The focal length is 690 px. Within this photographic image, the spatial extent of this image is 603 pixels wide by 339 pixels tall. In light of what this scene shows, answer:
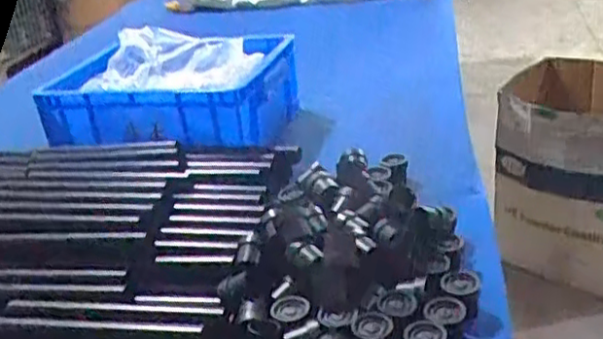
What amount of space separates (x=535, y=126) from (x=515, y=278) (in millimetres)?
400

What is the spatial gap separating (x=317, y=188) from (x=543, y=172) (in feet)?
2.680

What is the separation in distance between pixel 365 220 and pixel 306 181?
11.5 cm

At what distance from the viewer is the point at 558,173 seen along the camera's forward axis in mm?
1410

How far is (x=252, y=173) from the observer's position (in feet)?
2.712

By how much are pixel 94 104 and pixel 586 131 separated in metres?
0.872

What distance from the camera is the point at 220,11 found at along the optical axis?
5.279 ft

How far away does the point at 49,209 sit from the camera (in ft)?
2.587

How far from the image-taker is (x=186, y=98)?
0.883m

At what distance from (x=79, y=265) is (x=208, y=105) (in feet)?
0.902

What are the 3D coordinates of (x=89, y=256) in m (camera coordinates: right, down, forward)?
(-0.215, 0.089, 0.705)

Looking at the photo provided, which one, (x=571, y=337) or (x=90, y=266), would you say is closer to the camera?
(x=90, y=266)

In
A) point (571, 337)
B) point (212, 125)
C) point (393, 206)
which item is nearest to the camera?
point (393, 206)

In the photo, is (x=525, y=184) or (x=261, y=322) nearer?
(x=261, y=322)

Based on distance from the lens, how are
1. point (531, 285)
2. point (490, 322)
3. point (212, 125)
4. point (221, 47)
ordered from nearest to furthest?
point (490, 322)
point (212, 125)
point (221, 47)
point (531, 285)

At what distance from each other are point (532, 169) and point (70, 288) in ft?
3.402

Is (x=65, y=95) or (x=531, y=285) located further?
(x=531, y=285)

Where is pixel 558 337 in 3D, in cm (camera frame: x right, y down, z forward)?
(51.4, 33.6, 138.6)

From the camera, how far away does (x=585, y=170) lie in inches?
53.59

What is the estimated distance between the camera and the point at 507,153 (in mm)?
1432

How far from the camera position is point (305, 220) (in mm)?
677

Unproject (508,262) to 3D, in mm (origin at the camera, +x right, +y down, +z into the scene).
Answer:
(452, 204, 1518)

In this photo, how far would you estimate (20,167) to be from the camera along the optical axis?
2.884 feet
